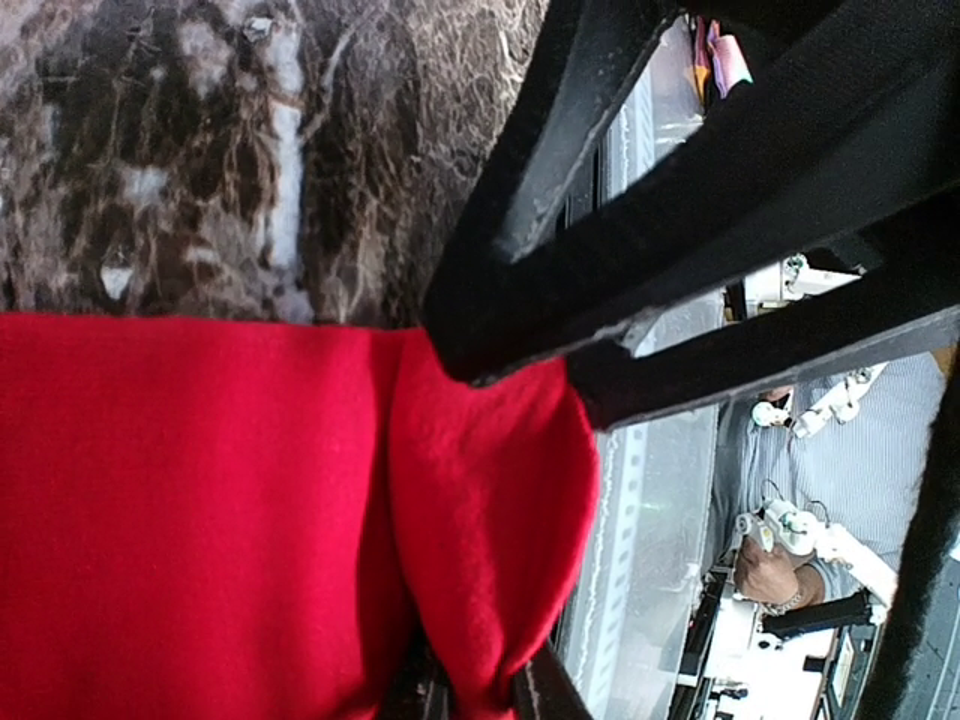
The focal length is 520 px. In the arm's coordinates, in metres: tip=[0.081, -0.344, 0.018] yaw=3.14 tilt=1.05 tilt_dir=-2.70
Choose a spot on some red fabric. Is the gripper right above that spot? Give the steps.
Red fabric: at (242, 506)
Spot straight below the gripper: (437, 617)
Error right in the image ≈ -0.043 m
Error up in the image ≈ 0.037 m
Image right, in the arm's axes = (cos(yaw), sin(yaw)) = (cos(3.14), sin(3.14)) = (-1.000, 0.002)
Image up, in the arm's axes = (-sin(yaw), cos(yaw)) = (-0.002, -1.000)
Move = error right × image right + error up × image up = -0.043 × (-1.000, 0.002) + 0.037 × (-0.002, -1.000) = (0.043, -0.037) m
New position = tip + move = (0.081, -0.344) + (0.043, -0.037) = (0.124, -0.381) m
Distance to move = √(0.043² + (-0.037)²) = 0.057 m
Lined up (within 0.02 m)? 0.057 ≥ 0.02, so no
